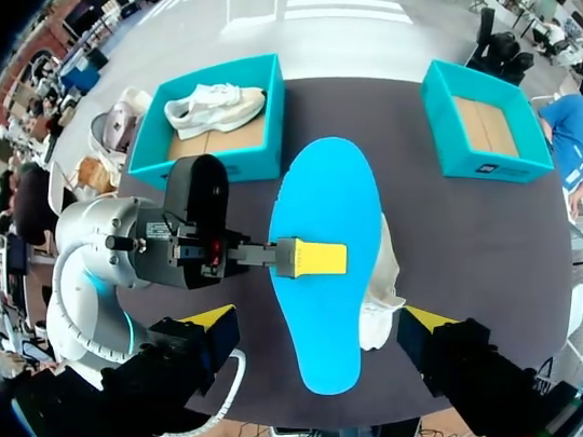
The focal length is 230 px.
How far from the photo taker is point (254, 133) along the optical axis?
1.855ft

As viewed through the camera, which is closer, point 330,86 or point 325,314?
point 325,314

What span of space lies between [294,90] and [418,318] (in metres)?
0.66

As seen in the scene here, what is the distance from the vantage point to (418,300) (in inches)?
16.86

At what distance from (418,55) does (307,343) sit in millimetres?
1474

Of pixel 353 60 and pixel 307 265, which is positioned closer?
pixel 307 265

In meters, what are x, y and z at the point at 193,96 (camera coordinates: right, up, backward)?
(-0.273, 0.327, -0.511)

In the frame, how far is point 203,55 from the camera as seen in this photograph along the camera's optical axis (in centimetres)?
95.8

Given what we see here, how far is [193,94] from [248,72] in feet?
0.52

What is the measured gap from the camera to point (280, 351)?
17.81 inches

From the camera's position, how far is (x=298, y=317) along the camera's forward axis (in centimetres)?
17.1

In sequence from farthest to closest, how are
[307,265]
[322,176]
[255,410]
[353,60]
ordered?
[353,60], [255,410], [322,176], [307,265]

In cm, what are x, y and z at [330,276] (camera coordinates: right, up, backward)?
(2.9, -4.3, -16.4)

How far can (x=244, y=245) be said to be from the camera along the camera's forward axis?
6.27 inches

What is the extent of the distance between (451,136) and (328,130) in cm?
30.7

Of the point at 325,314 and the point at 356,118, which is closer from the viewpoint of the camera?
the point at 325,314

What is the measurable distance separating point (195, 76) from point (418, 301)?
81.1 cm

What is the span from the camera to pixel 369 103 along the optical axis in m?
0.55

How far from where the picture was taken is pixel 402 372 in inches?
15.56

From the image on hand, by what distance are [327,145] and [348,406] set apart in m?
0.56

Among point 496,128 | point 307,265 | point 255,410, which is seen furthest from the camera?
point 496,128

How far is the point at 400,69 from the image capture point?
3.464 ft

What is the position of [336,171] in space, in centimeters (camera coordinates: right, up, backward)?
(3.6, 3.9, -18.0)
